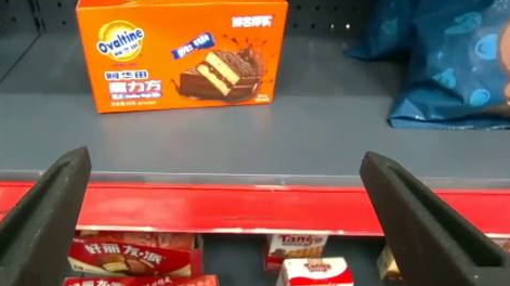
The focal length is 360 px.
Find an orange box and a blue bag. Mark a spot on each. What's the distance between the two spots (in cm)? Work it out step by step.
Orange box: at (184, 46), depth ≈ 32.3 cm
Blue bag: at (383, 42), depth ≈ 43.0 cm
Offset in the image plane ≈ 24.0 cm
Depth offset = 43.0 − 32.3 = 10.7 cm
Distance = √(offset in the image plane² + depth offset²) = √(24.0² + 10.7²) = 26.3 cm
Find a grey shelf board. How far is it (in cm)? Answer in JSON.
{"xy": [295, 142], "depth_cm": 33.0}
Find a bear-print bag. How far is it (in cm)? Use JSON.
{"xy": [480, 63], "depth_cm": 30.0}
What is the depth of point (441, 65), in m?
0.316
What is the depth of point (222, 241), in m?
0.731
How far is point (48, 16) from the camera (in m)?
0.486
